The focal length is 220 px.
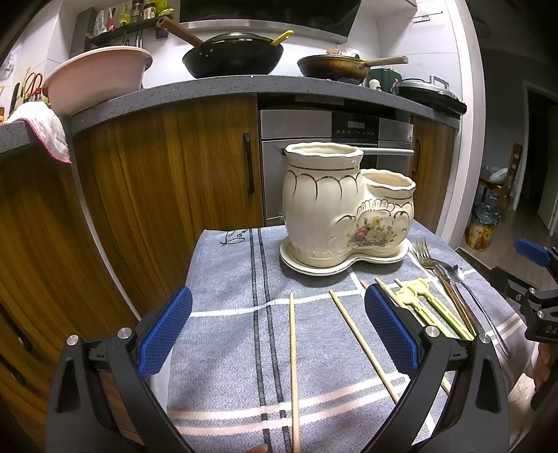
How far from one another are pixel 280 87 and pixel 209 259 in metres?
0.393

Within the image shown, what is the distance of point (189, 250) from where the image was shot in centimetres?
54.0

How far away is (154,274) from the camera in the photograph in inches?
20.92

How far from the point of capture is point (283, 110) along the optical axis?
0.463 m

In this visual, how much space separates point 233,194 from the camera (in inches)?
20.34

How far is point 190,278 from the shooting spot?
268mm

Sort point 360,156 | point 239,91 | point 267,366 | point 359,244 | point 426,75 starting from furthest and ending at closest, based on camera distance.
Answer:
1. point 426,75
2. point 239,91
3. point 359,244
4. point 360,156
5. point 267,366

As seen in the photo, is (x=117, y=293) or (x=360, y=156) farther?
(x=117, y=293)

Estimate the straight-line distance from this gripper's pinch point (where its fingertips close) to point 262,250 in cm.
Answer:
18.3

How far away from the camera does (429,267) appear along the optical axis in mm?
254

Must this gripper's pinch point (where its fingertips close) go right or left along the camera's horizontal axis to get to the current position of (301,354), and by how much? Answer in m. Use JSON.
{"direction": "right", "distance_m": 0.023}

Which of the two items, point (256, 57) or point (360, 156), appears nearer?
point (360, 156)

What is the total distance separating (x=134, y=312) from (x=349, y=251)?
26.26 inches

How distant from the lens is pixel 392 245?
0.241 metres

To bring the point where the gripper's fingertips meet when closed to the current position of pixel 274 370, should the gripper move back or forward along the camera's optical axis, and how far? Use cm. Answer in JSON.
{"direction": "forward", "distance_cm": 2.7}

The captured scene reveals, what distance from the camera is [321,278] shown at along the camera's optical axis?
0.261 m

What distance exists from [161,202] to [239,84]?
0.321 metres

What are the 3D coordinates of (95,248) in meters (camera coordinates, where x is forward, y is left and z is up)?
(0.408, 0.468, -0.052)

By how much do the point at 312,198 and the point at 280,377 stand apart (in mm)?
167

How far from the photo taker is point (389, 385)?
128 mm

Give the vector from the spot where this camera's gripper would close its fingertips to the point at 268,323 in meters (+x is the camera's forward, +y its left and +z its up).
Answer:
(0.073, 0.008, -0.062)

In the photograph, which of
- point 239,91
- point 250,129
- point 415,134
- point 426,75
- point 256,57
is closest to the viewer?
point 239,91

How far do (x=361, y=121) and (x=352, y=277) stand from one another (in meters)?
0.502

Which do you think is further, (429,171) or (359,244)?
(429,171)

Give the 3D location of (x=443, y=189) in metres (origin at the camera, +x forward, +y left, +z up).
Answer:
(0.865, -0.876, 0.203)

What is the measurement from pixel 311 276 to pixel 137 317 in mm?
624

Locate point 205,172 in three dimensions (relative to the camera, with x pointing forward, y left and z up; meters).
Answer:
(0.468, 0.164, 0.129)
